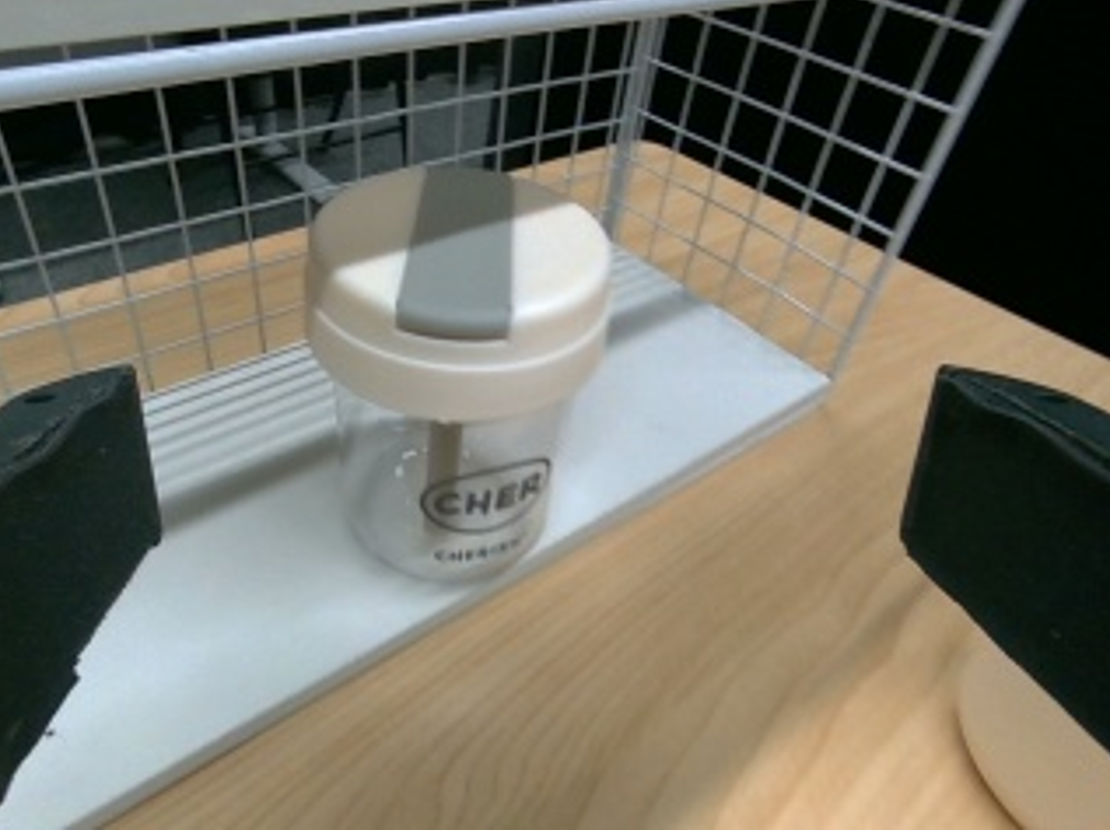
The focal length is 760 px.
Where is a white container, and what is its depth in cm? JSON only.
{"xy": [456, 292], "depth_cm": 17.4}
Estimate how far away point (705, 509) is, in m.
0.310
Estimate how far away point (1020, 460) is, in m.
0.068
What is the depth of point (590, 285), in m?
0.182
